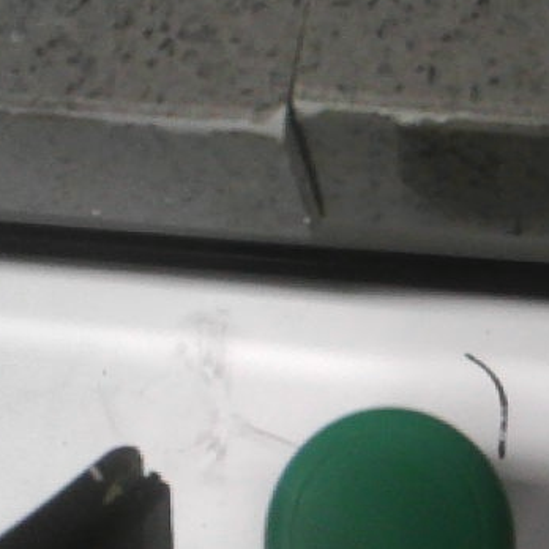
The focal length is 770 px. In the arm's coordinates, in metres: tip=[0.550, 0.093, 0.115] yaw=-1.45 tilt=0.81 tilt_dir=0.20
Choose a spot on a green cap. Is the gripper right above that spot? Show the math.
Green cap: pixel (392, 541)
Going straight down, the gripper lands at: (397, 502)
Offset right in the image ≈ -0.001 m
Offset up in the image ≈ -0.006 m
Image right, in the arm's axes = (cos(yaw), sin(yaw)) = (cos(-1.45), sin(-1.45)) = (0.121, -0.993)
Image up, in the arm's axes = (-sin(yaw), cos(yaw)) = (0.993, 0.121)
Move = offset right · image right + offset up · image up = -0.001 · (0.121, -0.993) + (-0.006) · (0.993, 0.121) = (-0.006, 0.000) m
New position = tip + move = (0.550, 0.093) + (-0.006, 0.000) = (0.544, 0.093) m
Length of the move = √((-0.006)² + 0.000²) = 0.006 m
Lined up (within 0.02 m)? 0.006 < 0.02, so yes
